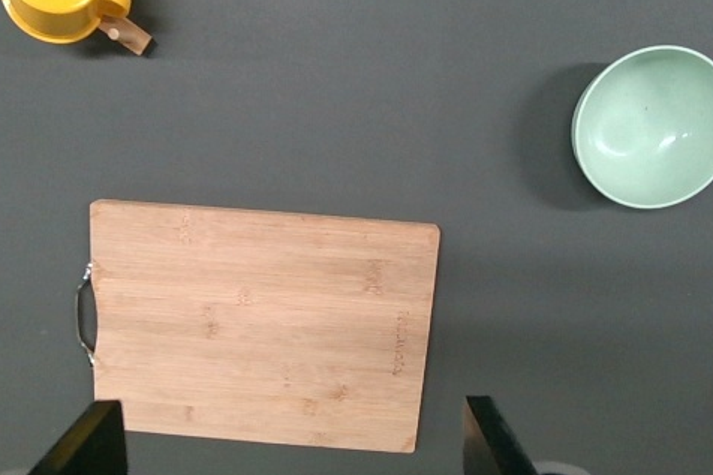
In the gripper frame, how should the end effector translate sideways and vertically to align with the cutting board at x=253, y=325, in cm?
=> left by 6.8, down by 8.1
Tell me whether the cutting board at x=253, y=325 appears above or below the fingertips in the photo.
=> above
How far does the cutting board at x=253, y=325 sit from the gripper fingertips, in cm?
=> 41.5
